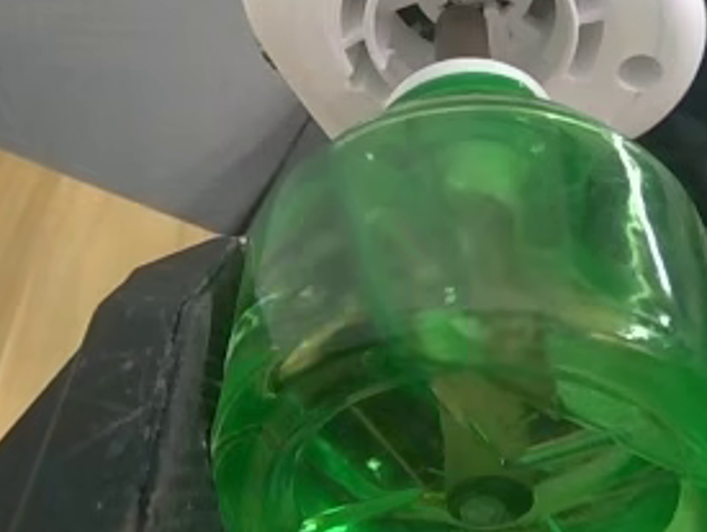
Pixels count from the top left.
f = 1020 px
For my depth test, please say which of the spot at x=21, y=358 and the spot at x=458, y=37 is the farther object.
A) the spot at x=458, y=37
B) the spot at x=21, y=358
B) the spot at x=21, y=358
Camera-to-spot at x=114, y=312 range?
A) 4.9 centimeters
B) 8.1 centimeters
B) 8.1 centimeters
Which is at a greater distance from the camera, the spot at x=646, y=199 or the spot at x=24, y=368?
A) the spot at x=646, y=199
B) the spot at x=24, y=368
B) the spot at x=24, y=368
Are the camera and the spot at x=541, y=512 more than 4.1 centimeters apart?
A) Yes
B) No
A) Yes
